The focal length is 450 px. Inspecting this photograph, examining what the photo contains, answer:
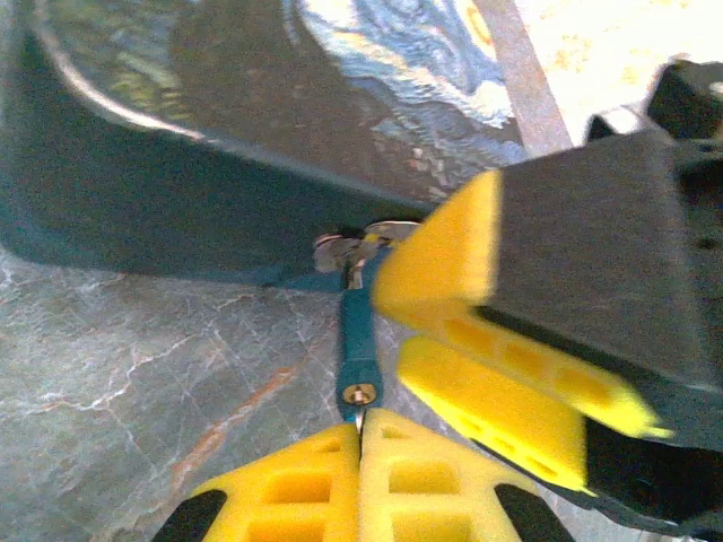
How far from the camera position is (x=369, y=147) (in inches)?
4.27

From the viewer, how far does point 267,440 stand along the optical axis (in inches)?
5.78

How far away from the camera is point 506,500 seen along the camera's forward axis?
0.060 metres

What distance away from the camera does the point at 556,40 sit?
2.049 ft

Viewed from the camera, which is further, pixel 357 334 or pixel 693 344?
pixel 357 334

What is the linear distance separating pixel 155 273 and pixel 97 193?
0.180 ft

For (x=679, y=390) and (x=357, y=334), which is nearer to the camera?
(x=679, y=390)

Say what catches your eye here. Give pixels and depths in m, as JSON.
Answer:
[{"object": "dark blue swirly-print box", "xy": [227, 136], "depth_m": 0.079}, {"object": "grey stone-pattern tabletop", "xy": [137, 385], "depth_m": 0.125}, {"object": "teal padlock", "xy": [359, 332], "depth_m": 0.105}, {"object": "key", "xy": [357, 417], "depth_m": 0.094}]

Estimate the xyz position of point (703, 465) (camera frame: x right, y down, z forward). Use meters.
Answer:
(0.078, 0.044, 0.099)

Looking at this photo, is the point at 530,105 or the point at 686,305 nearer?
the point at 686,305

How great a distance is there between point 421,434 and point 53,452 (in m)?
0.090

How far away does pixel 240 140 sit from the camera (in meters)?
0.081

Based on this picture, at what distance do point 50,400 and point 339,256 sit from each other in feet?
0.268

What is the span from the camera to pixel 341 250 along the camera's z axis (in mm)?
121

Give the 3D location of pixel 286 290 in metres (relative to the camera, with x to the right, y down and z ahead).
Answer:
(-0.027, 0.007, 0.172)

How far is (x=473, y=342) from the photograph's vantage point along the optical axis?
9.4 cm

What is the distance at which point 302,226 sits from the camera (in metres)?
0.113

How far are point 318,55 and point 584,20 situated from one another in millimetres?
657
